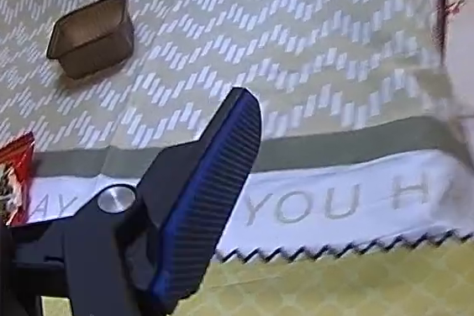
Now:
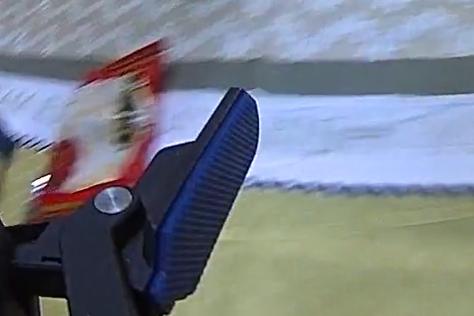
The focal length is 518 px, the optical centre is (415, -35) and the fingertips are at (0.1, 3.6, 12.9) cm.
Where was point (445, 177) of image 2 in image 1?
[254, 244]
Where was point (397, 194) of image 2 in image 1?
[220, 259]
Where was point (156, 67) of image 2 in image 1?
[28, 157]
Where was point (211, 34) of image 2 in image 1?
[73, 126]
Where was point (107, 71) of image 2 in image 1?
out of view
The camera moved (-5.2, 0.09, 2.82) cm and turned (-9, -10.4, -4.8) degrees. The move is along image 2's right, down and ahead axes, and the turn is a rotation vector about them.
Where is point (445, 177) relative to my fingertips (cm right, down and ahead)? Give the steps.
Match in image 1: (254, 244)
Lens distortion: too large to triangulate
Depth by eye ~ 18.6 cm
Right of the camera ~ 1.1 cm
Down from the camera ~ 8.1 cm
Offset = (right, down, depth) - fingertips = (1.1, 8.1, 18.6) - (0.1, 3.6, 12.9) = (1.0, 4.5, 5.7) cm
Would the fingertips close on that exact spot? no
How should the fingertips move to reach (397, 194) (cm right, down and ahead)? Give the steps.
Match in image 1: (220, 259)
Lens distortion: too large to triangulate
Depth by eye ~ 18.4 cm
Right of the camera ~ -0.7 cm
Down from the camera ~ 8.8 cm
Offset = (right, down, depth) - fingertips = (-0.7, 8.8, 18.4) - (0.1, 3.6, 12.9) = (-0.8, 5.2, 5.5) cm
Would the fingertips close on that exact spot? no
